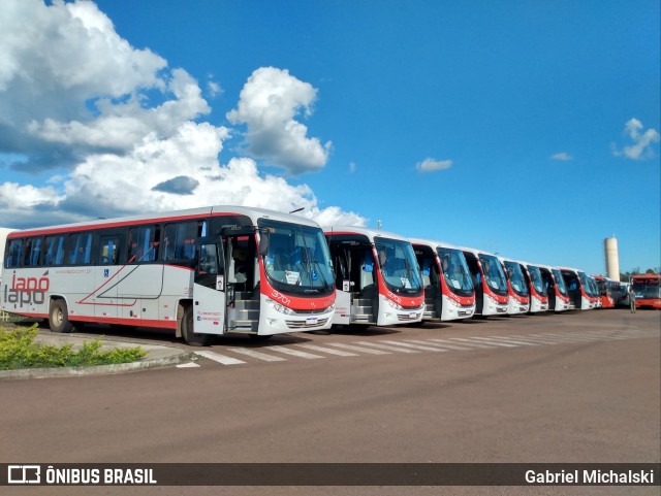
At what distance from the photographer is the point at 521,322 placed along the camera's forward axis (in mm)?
27125

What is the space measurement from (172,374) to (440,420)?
202 inches

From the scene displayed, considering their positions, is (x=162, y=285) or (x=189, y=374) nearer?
(x=189, y=374)

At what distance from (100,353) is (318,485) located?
7.42 metres

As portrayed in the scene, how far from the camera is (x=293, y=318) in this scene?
1275cm

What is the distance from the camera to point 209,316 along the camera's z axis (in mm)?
12875

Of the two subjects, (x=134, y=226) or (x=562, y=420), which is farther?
(x=134, y=226)

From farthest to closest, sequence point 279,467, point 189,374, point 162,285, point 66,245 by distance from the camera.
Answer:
point 66,245 > point 162,285 > point 189,374 > point 279,467

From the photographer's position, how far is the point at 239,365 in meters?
10.9

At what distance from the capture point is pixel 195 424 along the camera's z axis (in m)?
6.45

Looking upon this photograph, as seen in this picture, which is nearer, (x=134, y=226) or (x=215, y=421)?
(x=215, y=421)

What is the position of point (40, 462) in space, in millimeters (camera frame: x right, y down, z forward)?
(-2746, 2036, 5078)

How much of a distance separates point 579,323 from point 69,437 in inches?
1021

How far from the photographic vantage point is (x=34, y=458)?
519cm

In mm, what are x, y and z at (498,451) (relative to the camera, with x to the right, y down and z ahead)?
(1817, 2203, 5801)

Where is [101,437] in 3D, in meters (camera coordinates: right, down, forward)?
(-2.50, 2.08, 5.86)

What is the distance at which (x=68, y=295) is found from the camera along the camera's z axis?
17344mm

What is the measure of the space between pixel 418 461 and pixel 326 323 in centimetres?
840

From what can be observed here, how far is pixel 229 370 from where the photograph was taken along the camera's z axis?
10.2 metres

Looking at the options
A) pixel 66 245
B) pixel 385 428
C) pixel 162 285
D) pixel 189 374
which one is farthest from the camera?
pixel 66 245

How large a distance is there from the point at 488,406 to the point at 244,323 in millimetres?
6595

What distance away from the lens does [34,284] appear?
61.8ft

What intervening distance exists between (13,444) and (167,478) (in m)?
2.03
